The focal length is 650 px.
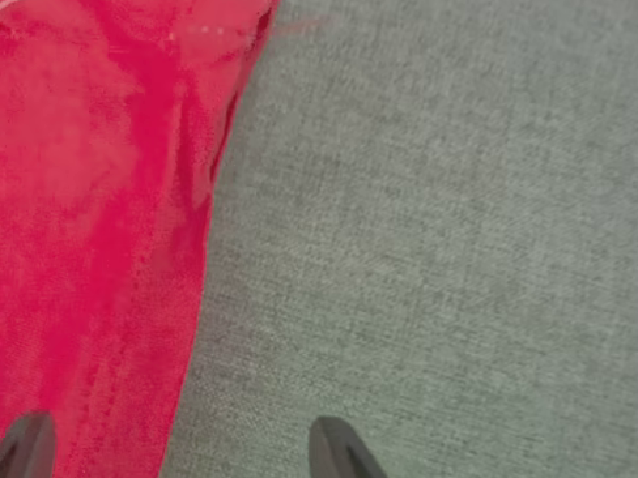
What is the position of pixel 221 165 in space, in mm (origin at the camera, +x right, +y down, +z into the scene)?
(-21, -16, 141)

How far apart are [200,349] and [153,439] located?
2.1cm

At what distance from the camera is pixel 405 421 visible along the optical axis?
0.140m

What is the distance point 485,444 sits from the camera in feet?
0.470

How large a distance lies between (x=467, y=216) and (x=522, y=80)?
3.4 cm

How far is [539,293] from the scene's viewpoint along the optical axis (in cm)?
15.2

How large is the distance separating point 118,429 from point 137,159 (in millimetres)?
55

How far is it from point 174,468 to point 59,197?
61 millimetres

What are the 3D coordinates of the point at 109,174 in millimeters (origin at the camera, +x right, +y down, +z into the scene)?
(-43, -14, 130)

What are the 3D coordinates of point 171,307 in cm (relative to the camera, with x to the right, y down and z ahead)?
(-2.9, 1.4, 12.8)

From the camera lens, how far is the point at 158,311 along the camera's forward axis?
0.127m

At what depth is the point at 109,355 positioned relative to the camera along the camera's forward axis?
0.122m

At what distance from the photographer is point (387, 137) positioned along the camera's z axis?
0.496 feet

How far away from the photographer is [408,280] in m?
0.146

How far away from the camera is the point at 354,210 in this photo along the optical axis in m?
0.146

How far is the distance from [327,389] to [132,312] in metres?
0.044

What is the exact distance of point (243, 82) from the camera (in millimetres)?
145

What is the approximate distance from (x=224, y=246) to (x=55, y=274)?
0.118ft
